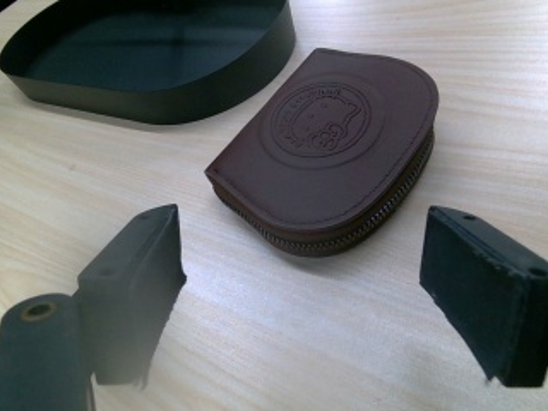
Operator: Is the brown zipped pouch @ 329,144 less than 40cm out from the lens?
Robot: Yes.
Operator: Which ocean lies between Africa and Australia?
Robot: The Indian Ocean lies between Africa and Australia.
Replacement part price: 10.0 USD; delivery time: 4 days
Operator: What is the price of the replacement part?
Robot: The replacement part costs 10.0 USD.
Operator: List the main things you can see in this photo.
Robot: Brown zipped case, dark tray, gripper fingers, light wooden table
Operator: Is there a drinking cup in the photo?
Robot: No, there isn't one.
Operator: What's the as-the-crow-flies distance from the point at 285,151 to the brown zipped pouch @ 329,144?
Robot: 2.1cm.
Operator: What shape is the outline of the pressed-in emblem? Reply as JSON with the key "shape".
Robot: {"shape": "circle"}
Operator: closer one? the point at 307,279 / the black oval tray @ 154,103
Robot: The point at 307,279.
